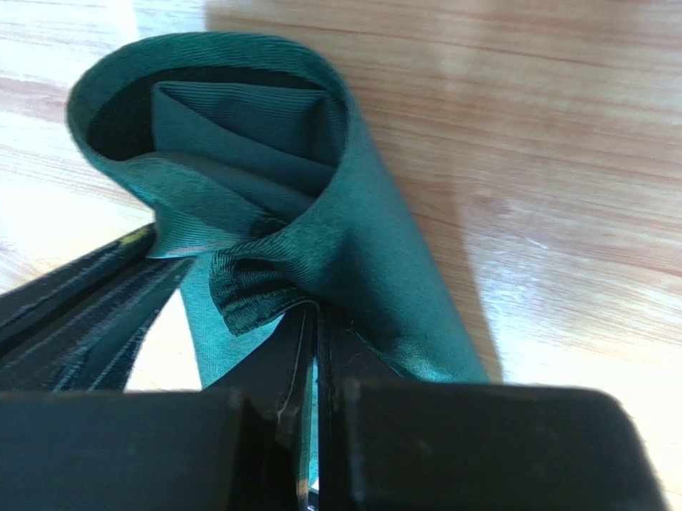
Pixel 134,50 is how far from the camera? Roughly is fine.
Estimated at 10 cm.

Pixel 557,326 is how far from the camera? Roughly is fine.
Estimated at 14 cm.

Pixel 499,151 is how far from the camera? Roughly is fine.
Estimated at 11 cm.

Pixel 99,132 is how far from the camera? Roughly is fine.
Estimated at 10 cm.

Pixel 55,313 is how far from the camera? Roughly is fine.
Estimated at 10 cm.

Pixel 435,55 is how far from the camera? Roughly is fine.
Estimated at 10 cm.

